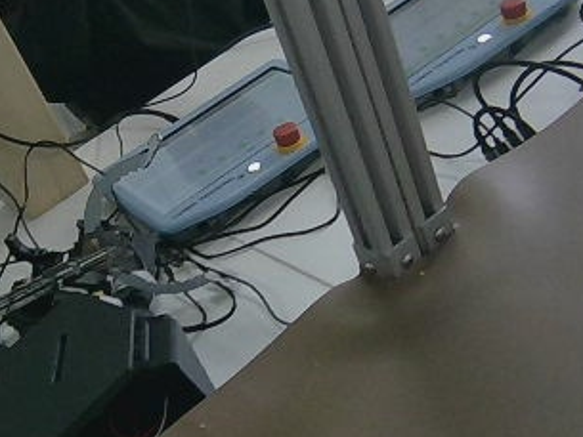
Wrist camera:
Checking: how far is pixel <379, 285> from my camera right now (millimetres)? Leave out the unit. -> 607
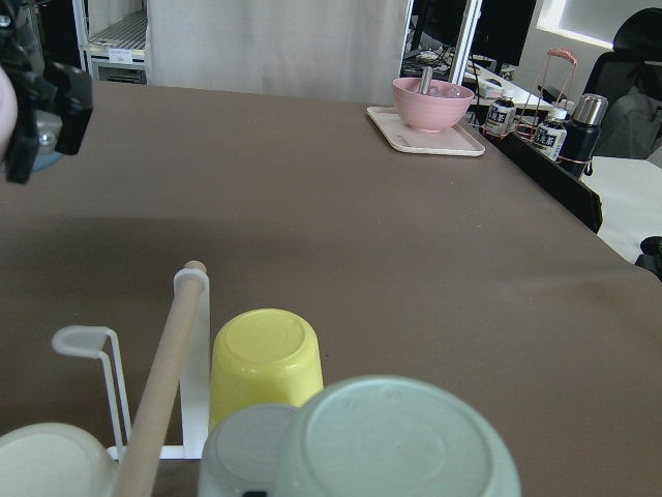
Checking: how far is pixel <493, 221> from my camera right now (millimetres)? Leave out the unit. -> 791
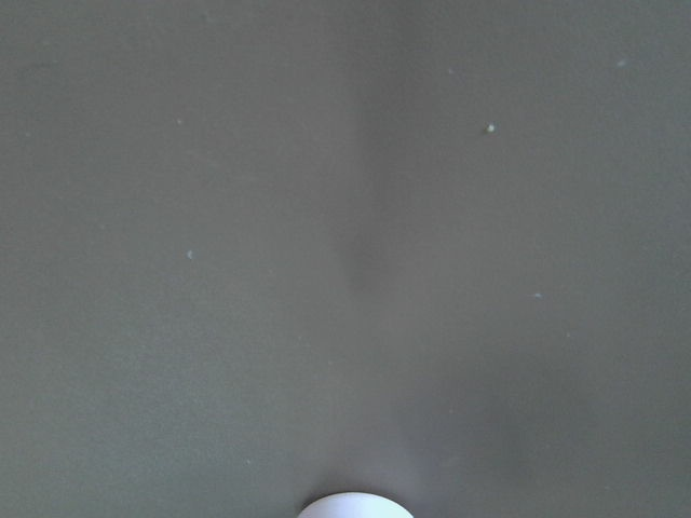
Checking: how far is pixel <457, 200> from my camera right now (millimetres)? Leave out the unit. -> 152
